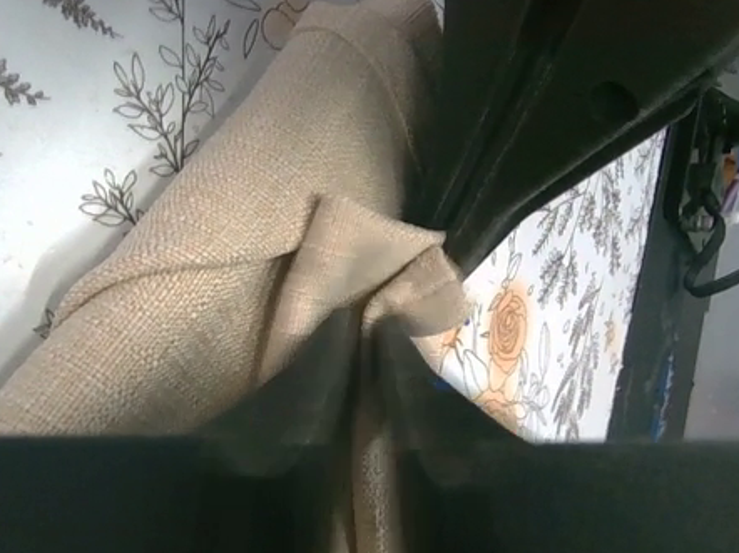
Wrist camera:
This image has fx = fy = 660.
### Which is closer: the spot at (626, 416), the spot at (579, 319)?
spot at (579, 319)

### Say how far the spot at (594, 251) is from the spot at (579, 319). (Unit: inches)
1.2

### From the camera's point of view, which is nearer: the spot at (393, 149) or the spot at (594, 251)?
spot at (393, 149)

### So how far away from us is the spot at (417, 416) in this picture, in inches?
3.4

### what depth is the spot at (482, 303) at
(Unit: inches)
8.5

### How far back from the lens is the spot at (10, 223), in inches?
4.1

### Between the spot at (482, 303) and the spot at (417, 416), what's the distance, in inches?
5.2

